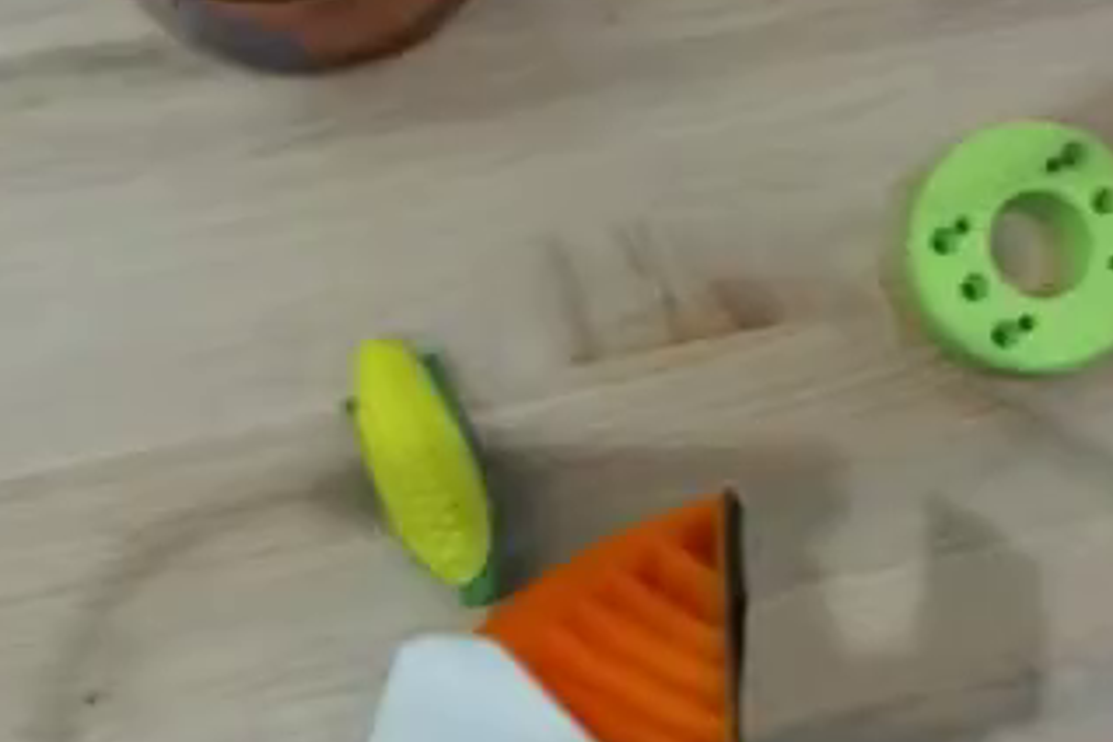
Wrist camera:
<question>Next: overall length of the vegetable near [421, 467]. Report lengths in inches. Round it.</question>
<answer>3 in, roughly.</answer>
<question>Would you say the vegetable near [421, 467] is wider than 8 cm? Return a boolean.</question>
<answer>false</answer>
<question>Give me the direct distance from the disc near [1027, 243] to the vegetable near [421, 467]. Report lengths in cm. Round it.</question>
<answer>Looks like 23 cm.</answer>
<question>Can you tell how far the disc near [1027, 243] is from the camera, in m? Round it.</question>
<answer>Somewhere near 0.46 m.</answer>
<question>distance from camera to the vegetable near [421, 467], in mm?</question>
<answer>Estimated at 400 mm.</answer>
